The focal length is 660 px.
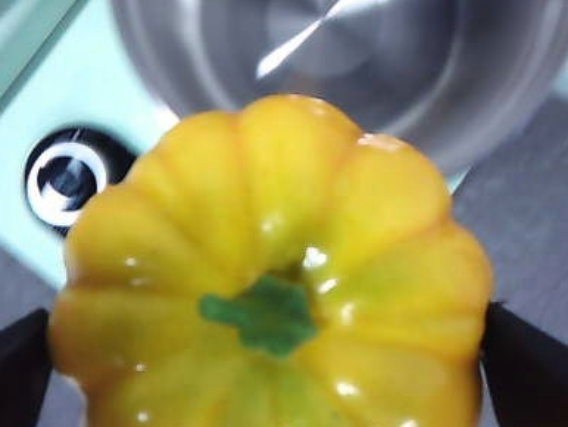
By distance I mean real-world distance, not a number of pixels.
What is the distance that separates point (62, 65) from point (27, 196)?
0.198 ft

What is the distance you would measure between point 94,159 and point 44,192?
0.025 meters

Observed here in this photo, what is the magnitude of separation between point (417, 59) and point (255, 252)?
0.610ft

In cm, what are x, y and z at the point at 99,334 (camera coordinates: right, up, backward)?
(-2.8, -1.8, -10.1)

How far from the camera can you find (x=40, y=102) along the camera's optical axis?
0.959 feet

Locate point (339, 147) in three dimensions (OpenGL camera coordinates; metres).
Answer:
(0.009, 0.011, -0.110)

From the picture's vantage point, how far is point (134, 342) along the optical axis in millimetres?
100

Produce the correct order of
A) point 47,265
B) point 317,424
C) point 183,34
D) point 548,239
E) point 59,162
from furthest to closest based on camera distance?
point 548,239
point 47,265
point 59,162
point 183,34
point 317,424

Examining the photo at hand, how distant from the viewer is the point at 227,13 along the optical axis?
0.870 feet

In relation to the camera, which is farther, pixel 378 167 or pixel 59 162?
pixel 59 162

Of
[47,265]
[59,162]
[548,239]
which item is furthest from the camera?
[548,239]

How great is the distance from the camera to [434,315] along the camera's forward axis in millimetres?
102

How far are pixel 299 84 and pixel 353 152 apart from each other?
0.177 meters

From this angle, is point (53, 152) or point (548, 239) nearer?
point (53, 152)

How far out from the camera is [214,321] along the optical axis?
10.1cm

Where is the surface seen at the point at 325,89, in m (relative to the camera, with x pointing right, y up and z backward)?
(0.018, 0.053, -0.281)

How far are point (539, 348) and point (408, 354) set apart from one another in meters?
0.022

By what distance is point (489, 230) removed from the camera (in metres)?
0.360

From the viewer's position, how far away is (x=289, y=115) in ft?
0.363

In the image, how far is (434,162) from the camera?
22.4 centimetres

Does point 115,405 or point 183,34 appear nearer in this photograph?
point 115,405

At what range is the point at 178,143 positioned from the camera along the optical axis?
0.363 ft

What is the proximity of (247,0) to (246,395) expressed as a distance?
207 mm
